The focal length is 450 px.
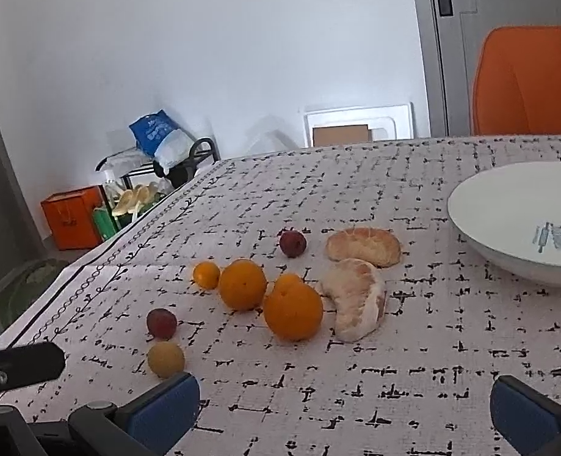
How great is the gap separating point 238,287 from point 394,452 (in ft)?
0.60

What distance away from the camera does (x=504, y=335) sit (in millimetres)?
266

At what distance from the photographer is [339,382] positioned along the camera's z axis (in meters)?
0.27

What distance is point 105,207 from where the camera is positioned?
241.2 cm

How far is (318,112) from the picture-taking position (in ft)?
6.45

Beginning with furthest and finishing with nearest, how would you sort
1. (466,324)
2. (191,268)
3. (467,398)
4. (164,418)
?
1. (191,268)
2. (466,324)
3. (467,398)
4. (164,418)

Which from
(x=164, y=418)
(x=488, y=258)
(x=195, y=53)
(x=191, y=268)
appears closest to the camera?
(x=164, y=418)

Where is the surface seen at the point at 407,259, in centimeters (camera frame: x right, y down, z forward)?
(10.7, 2.6, 37.6)

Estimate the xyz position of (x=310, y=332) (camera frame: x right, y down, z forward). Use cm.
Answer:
(2.0, 7.1, 30.7)

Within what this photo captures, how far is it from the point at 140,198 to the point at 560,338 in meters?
2.18

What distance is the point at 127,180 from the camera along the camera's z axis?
2259 mm

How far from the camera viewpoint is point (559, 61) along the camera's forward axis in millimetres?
770

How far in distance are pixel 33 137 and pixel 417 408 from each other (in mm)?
2990

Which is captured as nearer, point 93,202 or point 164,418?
point 164,418

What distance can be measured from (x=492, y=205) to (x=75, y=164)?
2.66 meters

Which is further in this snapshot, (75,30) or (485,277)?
(75,30)

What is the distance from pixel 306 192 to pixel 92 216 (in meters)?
2.22

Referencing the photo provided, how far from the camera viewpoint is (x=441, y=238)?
0.39 m

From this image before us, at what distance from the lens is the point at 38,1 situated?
2.14 m

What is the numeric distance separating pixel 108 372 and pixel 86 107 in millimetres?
2409

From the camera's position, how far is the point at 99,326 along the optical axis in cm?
38.8

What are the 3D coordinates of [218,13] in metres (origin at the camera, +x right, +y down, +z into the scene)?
(-0.306, -0.983, 1.921)
